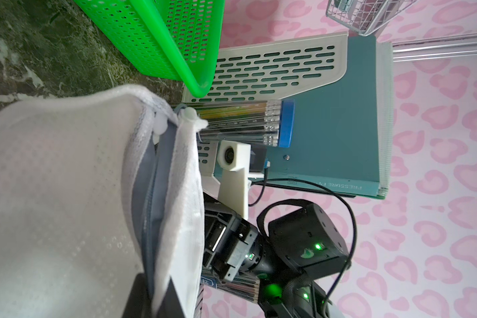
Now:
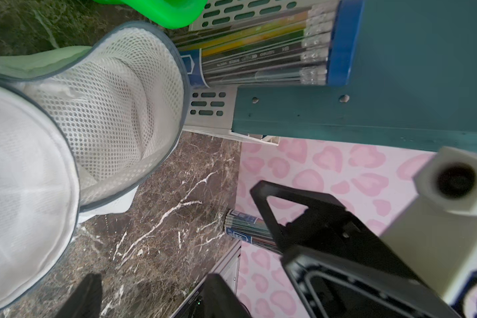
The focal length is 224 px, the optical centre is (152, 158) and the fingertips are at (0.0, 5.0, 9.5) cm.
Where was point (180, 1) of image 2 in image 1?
[200, 82]
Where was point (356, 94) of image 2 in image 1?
[293, 154]
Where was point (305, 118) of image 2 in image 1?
[265, 168]
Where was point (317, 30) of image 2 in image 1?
[272, 113]
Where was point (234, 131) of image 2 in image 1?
[214, 175]
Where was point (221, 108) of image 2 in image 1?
[206, 158]
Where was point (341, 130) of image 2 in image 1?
[287, 176]
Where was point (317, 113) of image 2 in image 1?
[271, 165]
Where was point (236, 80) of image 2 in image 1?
[222, 137]
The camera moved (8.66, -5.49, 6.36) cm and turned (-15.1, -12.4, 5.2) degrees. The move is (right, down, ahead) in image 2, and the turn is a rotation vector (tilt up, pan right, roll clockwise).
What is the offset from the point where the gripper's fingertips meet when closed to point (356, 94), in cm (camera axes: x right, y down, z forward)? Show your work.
Match in image 1: (293, 154)
Lens distortion: small, but non-square pixels can throw off triangulation
Depth by eye ≈ 22.3 cm
Right of the camera ≈ 20.4 cm
Down from the camera ≈ -6.0 cm
From the fingertips = (right, down, depth) - fingertips = (20.4, -6.0, 22.3) - (0.0, 5.0, 9.5) = (20.4, -11.0, 12.8) cm
Between the fingers? no
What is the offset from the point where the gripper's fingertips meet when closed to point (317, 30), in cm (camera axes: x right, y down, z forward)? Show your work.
Match in image 1: (272, 113)
Lens distortion: small
Corrected for the turn = (272, 113) rotated by (15.1, 12.4, -5.2) degrees = (354, 15)
Shift in x = 354 - 317 = 37 px
Pixels from centre = 354 - 152 = 202 px
Depth = (focal length * move right - pixels from centre * move ahead) / shift = (224 * 8.66 - 202 * 6.36) / 37 = (1939.84 - 1284.72) / 37 = 655.12 / 37 = 17.7 cm
Right of the camera ≈ 13.0 cm
Down from the camera ≈ -9.4 cm
From the fingertips = (right, down, depth) - fingertips = (13.0, -9.4, 17.7) - (0.0, 5.0, 9.5) = (13.0, -14.4, 8.2) cm
Between the fingers? no
